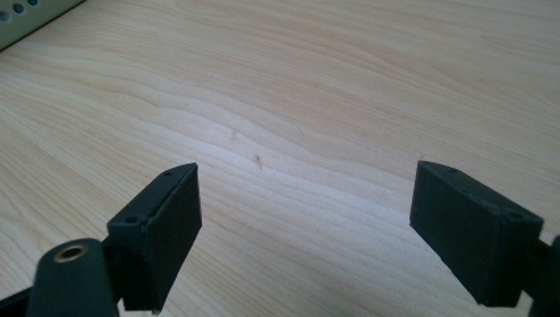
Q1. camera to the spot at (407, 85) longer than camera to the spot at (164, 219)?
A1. yes

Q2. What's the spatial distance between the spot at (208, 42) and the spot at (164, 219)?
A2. 8.8 inches

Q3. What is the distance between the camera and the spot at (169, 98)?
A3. 8.7 inches

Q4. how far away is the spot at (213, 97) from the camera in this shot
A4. 8.6 inches

